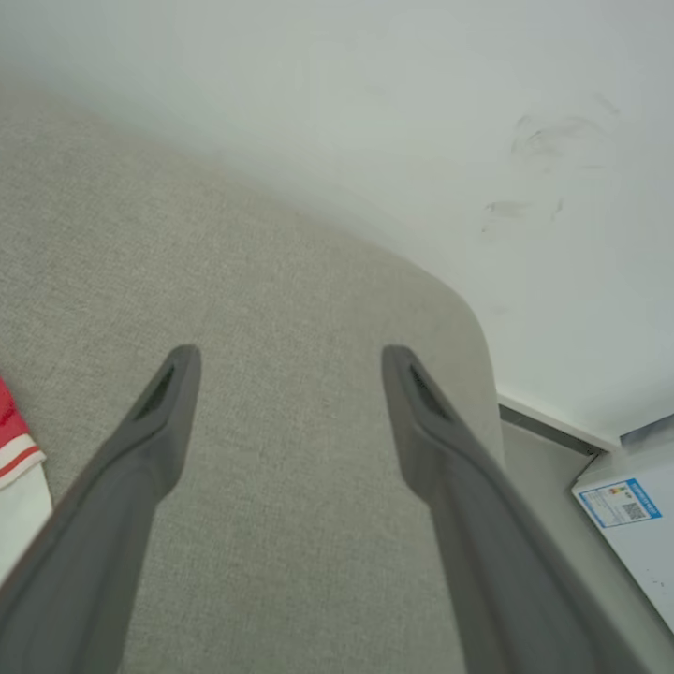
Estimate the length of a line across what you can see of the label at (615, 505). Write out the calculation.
Actual size ≈ 10.3 cm
Edges: (590, 512), (648, 497)
Size in the image = √((648 − 590)² + (512 − 497)²) = 60 px
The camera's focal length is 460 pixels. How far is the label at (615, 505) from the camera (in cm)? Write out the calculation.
Distance = focal length × actual size / size in the image = 460 × 10.3 / 60 = 79.0 cm
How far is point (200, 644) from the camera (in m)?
0.217
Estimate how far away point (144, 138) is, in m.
0.410
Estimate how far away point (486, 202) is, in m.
0.556
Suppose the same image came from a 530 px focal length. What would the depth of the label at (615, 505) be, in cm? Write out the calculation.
Distance = focal length × actual size / size in the image = 530 × 10.3 / 60 = 91.0 cm
